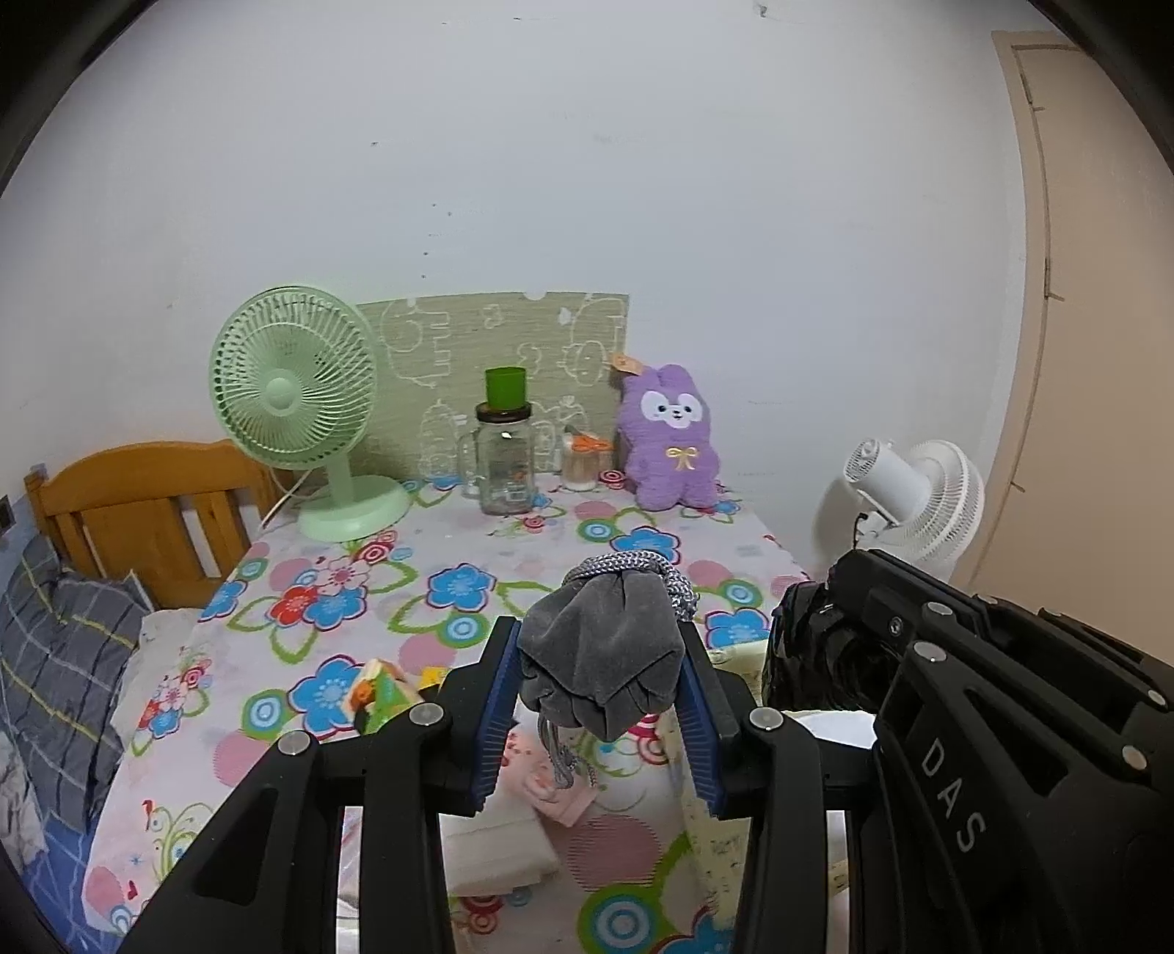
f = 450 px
Suppose a sheet of paper hides the photo's left half. Would most of the white fan seen at x=927, y=498 be hidden?
no

If the purple plush rabbit were shoved sideways into the green fan seen at x=291, y=369, which side of the purple plush rabbit would take the hit, right or left, as the camera sees it?
left

Held up as a printed transparency and seen from its reverse side, which side of the purple plush rabbit would the green fan seen at x=291, y=369 be on, right or left?
right

At a constant speed, which of the purple plush rabbit or the green fan seen at x=291, y=369 would the camera reach sooner if heading straight for it?
the green fan

If this scene were split into depth-ordered layers for compositing, would the layer for the purple plush rabbit sit below the layer for the green fan seen at x=291, y=369?
yes

